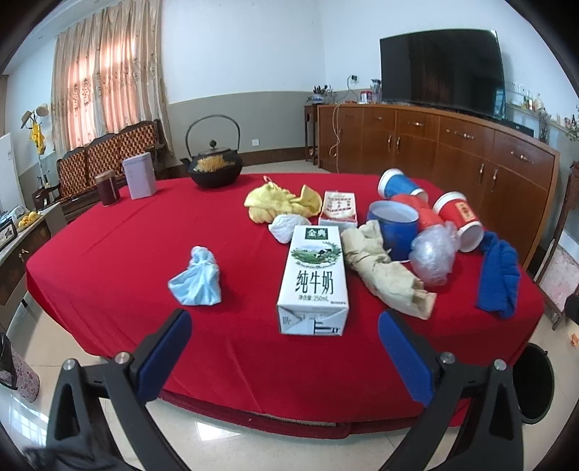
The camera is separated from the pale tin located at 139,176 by 51.3 centimetres.
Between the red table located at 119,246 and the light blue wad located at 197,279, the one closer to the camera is the light blue wad.
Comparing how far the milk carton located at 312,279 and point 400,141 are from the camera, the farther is point 400,141.
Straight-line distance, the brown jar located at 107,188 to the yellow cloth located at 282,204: 58.4 centimetres.
